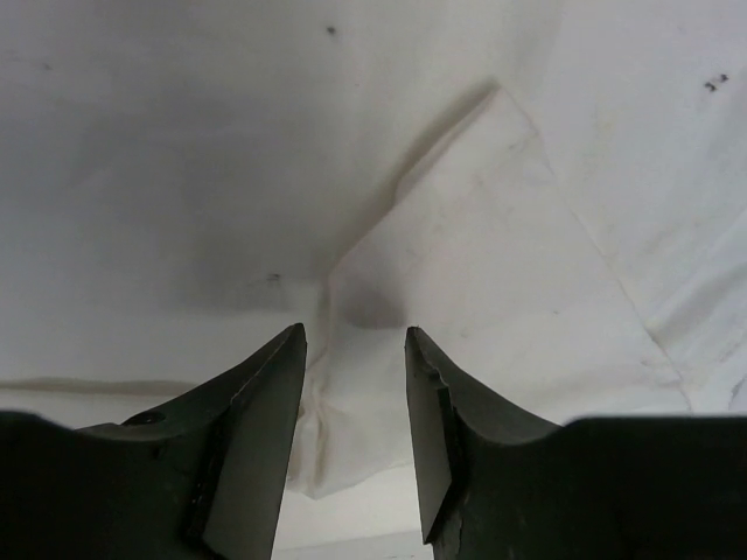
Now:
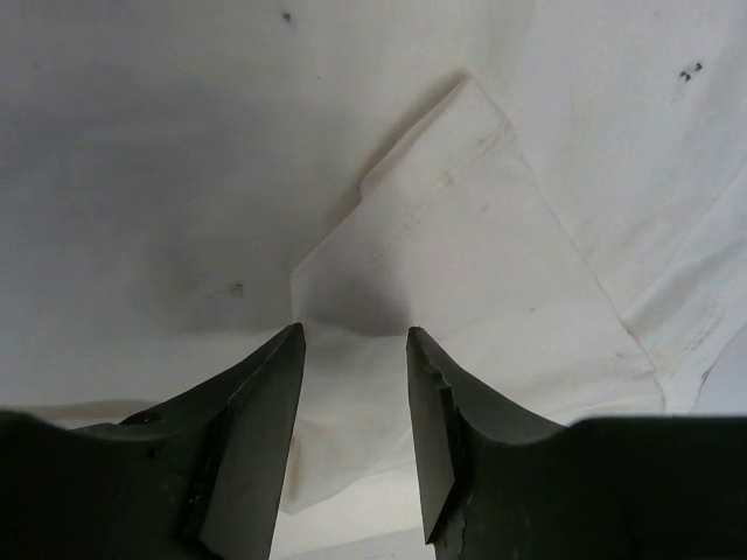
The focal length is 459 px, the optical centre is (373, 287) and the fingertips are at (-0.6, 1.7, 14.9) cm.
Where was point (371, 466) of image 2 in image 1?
[394, 457]
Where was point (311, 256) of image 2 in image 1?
[348, 249]
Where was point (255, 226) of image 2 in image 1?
[295, 221]
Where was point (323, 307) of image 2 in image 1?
[357, 298]
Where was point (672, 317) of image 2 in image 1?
[699, 327]
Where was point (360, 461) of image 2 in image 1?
[383, 451]
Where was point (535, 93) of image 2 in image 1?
[561, 102]
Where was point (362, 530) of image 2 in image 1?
[383, 524]
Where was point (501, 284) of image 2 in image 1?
[526, 285]
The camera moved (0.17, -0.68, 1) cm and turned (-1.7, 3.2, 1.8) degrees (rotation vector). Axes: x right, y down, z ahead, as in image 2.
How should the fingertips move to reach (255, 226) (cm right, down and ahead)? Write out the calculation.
Same point in image 1: (295, 221)
Lens distortion: small
With the camera's turn undone = (295, 221) rotated by (1.7, -3.2, -1.8) degrees = (266, 209)
Parallax in y = 209 - 226 = -17 px
Pixels from centre = 209 - 287 = -78 px
Depth = (focal length × move down - pixels from centre × move ahead) / parallax = (459 × (-0.68) - (-78) × 1) / (-17) = (-312.12 - (-78)) / (-17) = -234.12 / (-17) = 13.8 cm
Right of the camera = (x - centre x) × depth / focal length = (255 - 373) × 13.8 / 459 = -3.5 cm
Down from the camera = (y - centre y) × depth / focal length = (226 - 287) × 13.8 / 459 = -1.8 cm
From the fingertips = (right, down, depth) - fingertips = (-3.5, -1.8, 13.8) - (-0.6, 1.7, 14.9) = (-2.9, -3.5, -1.1) cm
If I closed now, would that point be between the fingertips? no
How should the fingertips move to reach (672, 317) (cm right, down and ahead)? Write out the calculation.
Same point in image 1: (699, 327)
Lens distortion: small
With the camera's turn undone = (699, 327) rotated by (1.7, -3.2, -1.8) degrees = (662, 303)
Parallax in y = 303 - 317 = -14 px
Pixels from centre = 303 - 287 = 16 px
Depth = (focal length × move down - pixels from centre × move ahead) / parallax = (459 × (-0.68) - 16 × 1) / (-14) = (-312.12 - 16) / (-14) = -328.12 / (-14) = 23.4 cm
Right of the camera ≈ 15.5 cm
Down from the camera ≈ 1.6 cm
From the fingertips = (right, down, depth) - fingertips = (15.5, 1.6, 23.4) - (-0.6, 1.7, 14.9) = (16.1, -0.1, 8.5) cm
If I closed now, would that point be between the fingertips? no
